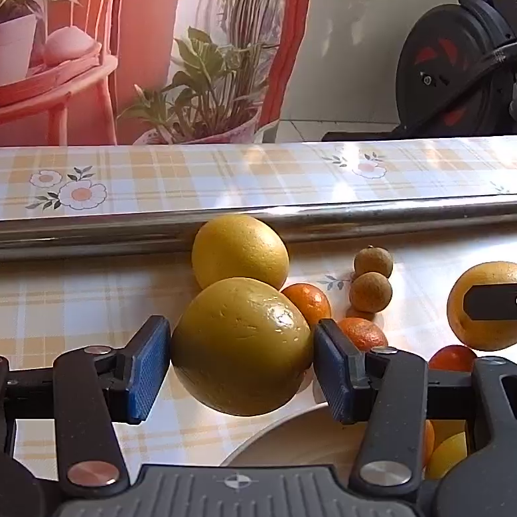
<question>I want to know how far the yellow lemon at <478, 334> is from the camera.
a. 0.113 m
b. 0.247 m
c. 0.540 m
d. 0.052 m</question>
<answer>b</answer>
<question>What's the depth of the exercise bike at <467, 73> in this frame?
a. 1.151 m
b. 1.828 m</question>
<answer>a</answer>
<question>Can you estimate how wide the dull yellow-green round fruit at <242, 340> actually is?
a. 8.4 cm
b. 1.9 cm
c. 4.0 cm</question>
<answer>c</answer>
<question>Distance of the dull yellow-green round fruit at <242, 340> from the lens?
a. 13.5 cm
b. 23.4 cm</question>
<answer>a</answer>
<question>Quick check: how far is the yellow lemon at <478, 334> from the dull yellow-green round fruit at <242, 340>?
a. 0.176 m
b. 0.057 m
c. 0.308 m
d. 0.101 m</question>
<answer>a</answer>
